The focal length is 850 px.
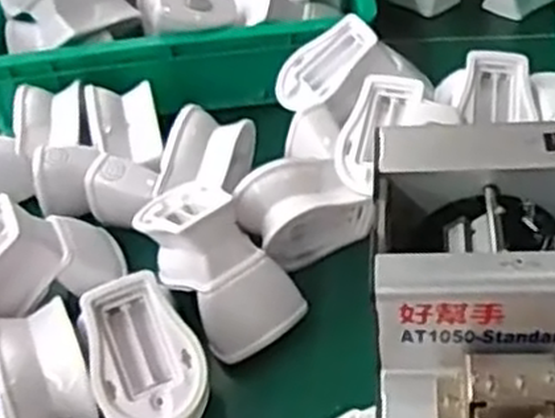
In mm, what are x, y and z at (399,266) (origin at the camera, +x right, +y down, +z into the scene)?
(59, 28, 406)

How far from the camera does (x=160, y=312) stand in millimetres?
505

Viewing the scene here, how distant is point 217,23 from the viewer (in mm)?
677

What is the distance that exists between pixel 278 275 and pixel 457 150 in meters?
0.151

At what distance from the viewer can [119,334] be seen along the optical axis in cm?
50.1

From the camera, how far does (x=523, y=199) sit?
0.470 metres

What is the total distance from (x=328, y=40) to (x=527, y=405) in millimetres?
355

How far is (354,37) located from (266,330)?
0.245 m

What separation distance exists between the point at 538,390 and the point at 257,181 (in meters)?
0.258

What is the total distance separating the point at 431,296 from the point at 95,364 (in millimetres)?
201

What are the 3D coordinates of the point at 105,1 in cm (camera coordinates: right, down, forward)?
(-14.4, -17.4, 72.2)

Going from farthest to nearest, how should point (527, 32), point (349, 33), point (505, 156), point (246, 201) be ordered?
point (527, 32) > point (349, 33) > point (246, 201) > point (505, 156)

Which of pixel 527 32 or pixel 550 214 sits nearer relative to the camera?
pixel 550 214

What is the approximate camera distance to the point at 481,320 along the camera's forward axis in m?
0.405

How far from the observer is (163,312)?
19.85 inches

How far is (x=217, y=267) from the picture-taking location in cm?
54.2

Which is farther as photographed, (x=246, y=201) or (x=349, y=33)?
(x=349, y=33)

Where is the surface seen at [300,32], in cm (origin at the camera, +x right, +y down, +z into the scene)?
(1.9, -14.3, 68.6)

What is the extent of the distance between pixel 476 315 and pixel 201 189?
0.821 ft

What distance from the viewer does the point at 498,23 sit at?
829 mm

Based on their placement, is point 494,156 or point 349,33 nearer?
point 494,156

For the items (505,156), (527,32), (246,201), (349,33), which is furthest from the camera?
(527,32)

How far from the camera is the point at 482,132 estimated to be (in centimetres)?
47.0
